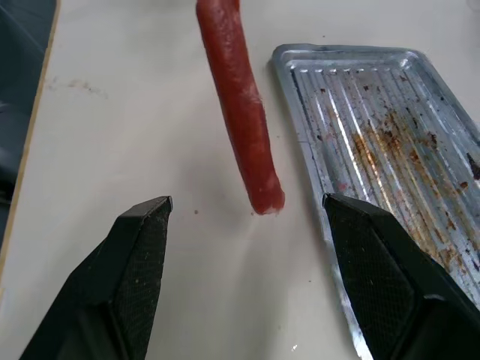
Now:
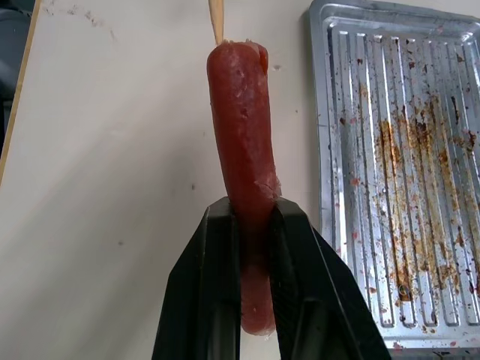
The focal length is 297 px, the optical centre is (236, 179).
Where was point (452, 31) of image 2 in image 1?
[391, 60]
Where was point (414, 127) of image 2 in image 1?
[382, 135]
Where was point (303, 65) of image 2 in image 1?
[276, 100]
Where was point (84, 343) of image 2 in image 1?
out of view
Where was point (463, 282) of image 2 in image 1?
[466, 262]
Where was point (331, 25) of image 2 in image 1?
[292, 67]
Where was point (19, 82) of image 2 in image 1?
[26, 146]
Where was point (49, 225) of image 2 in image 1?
[61, 268]
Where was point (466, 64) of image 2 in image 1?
[410, 81]
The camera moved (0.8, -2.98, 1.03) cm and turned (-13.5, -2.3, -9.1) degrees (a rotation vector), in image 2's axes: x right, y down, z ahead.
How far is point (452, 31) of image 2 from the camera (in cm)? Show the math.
In image 1: (391, 60)
Lens distortion: small
With the camera's turn undone = (391, 60) rotated by (13.5, 2.3, 9.1) degrees = (453, -3)
Shift in y = -3 − 31 = -34 px
Pixels from centre = -3 − 179 = -182 px
Depth = (focal length × move down − pixels from centre × move ahead) ÷ shift = (297 × (-2.98) − (-182) × 1.03) ÷ (-34) = (-885.06 − (-187.46)) ÷ (-34) = -697.6 ÷ (-34) = 20.5 cm
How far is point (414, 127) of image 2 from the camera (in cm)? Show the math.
In image 1: (382, 135)
Lens distortion: small
With the camera's turn undone = (382, 135) rotated by (13.5, 2.3, 9.1) degrees = (417, 85)
Shift in y = 85 − 127 = -42 px
Pixels from centre = 85 − 179 = -94 px
Depth = (focal length × move down − pixels from centre × move ahead) ÷ shift = (297 × (-2.98) − (-94) × 1.03) ÷ (-42) = (-885.06 − (-96.82)) ÷ (-42) = -788.24 ÷ (-42) = 18.8 cm
